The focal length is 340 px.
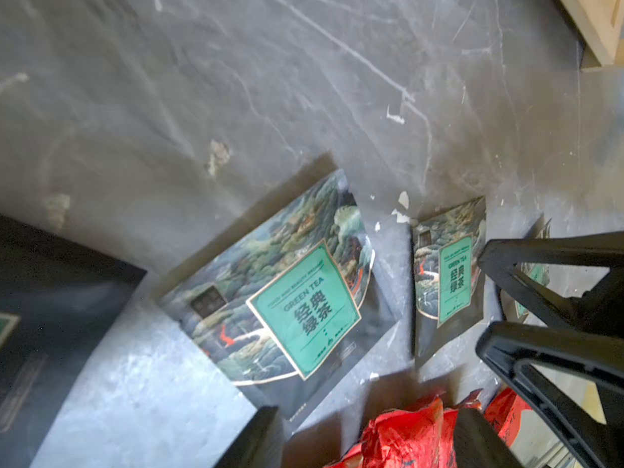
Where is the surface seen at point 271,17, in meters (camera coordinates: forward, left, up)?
(0.119, 0.013, 0.069)

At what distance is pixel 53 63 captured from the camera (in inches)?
3.70

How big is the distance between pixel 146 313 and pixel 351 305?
0.088 meters

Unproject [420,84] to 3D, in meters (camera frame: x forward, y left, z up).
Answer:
(0.162, -0.055, 0.070)

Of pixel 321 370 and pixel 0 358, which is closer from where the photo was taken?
pixel 0 358

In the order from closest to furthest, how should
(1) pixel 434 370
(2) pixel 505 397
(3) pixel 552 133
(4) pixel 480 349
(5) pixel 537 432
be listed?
1. (4) pixel 480 349
2. (1) pixel 434 370
3. (3) pixel 552 133
4. (2) pixel 505 397
5. (5) pixel 537 432

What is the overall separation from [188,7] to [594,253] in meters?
0.175

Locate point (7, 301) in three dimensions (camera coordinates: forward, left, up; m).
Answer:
(0.098, 0.075, -0.016)

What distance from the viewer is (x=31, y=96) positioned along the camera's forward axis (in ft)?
0.307

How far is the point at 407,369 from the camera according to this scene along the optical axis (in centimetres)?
20.6

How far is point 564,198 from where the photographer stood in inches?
11.73

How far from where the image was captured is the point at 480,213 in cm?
21.8

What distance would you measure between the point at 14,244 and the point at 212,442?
0.308 feet

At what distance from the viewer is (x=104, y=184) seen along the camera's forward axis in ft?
0.344

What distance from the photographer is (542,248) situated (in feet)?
0.455

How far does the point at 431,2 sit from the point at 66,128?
0.155 meters

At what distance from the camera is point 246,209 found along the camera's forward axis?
0.421ft

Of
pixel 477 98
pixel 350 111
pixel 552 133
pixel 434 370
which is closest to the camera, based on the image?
pixel 350 111

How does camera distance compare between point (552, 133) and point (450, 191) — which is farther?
point (552, 133)

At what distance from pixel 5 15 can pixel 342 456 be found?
194 mm

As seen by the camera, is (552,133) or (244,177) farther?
(552,133)

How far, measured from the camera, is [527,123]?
0.750ft

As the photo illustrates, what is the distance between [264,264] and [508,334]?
9.4 cm
